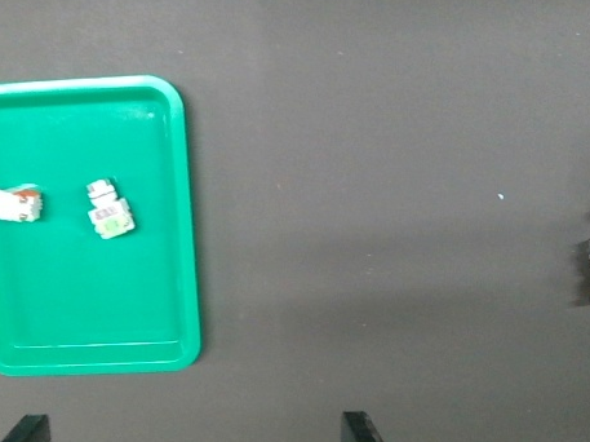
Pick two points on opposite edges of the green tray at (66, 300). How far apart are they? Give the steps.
Physical size: about 33.4 cm
Opposite edges: (57, 80), (77, 374)
Size in the image = sqrt((77 - 57)^2 + (374 - 80)^2) = 295 px
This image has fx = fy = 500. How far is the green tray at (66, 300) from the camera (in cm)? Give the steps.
Depth = focal length * physical size / size in the image = 500 * 33.4 / 295 = 56.6 cm
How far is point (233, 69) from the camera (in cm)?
52.9
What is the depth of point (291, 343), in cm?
61.1
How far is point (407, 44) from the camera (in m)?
0.52
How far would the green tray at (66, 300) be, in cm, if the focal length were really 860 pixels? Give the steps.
Depth = focal length * physical size / size in the image = 860 * 33.4 / 295 = 97.4 cm
